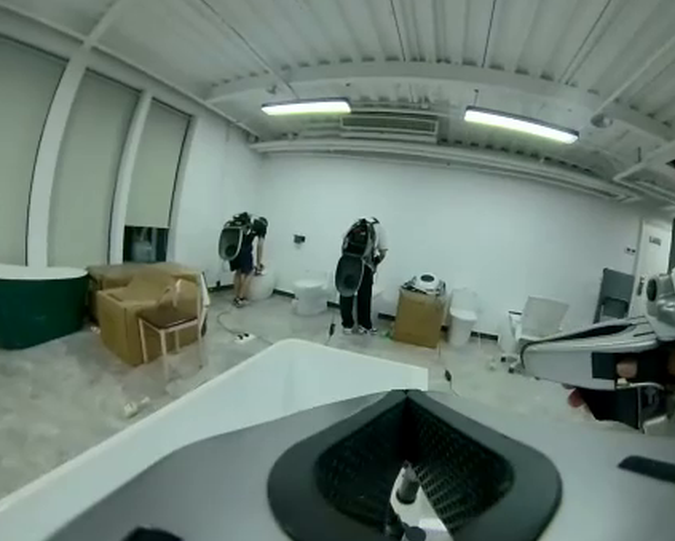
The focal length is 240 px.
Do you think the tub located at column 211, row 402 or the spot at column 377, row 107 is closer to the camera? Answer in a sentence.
The tub located at column 211, row 402 is nearer.
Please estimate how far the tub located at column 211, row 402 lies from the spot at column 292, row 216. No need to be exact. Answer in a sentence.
My estimate is 370 cm.
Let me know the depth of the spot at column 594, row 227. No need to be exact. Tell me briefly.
227 cm, roughly.
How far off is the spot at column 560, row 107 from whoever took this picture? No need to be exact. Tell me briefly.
Estimated at 149 cm.
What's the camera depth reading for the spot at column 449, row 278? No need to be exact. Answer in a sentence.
That's 326 cm.
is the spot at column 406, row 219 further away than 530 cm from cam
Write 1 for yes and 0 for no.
0
